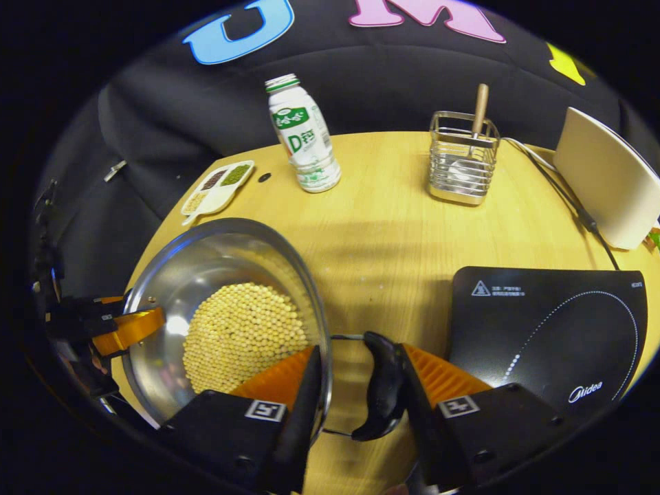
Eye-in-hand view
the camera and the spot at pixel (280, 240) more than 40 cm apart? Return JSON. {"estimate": false}
